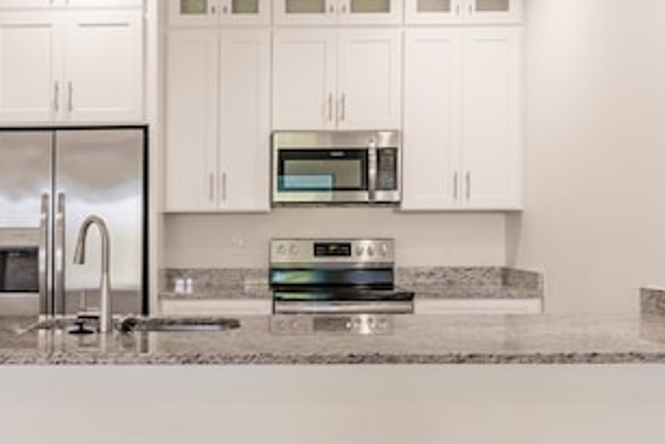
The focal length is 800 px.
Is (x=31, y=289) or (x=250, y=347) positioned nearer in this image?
(x=250, y=347)

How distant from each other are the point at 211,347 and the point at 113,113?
2187 millimetres

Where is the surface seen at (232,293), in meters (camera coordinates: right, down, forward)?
(-0.54, 0.38, 4.23)

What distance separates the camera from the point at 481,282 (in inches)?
190

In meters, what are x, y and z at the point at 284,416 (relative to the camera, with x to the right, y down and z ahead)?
(-0.15, 0.59, 2.38)

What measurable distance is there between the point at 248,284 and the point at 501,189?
1.52 m

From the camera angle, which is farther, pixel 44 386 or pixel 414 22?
pixel 414 22

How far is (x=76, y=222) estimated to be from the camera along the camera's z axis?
390 centimetres

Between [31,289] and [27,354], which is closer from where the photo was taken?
[27,354]

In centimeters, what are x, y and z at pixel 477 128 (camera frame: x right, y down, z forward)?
(80, -51, 446)

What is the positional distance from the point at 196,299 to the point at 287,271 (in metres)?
0.69

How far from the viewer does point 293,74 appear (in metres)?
4.40

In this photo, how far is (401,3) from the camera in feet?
14.5

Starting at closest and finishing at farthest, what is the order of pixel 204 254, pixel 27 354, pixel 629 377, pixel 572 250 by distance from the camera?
pixel 27 354 < pixel 629 377 < pixel 572 250 < pixel 204 254

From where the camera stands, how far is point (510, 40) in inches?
175

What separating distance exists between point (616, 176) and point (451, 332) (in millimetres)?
1302

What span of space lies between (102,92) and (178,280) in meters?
1.22

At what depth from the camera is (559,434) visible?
95.6 inches

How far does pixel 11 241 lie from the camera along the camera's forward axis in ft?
12.6

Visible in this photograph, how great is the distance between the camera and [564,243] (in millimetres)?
3906

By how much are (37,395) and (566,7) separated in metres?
2.93

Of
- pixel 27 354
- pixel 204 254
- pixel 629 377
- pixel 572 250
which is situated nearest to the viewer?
pixel 27 354

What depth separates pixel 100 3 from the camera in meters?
3.98
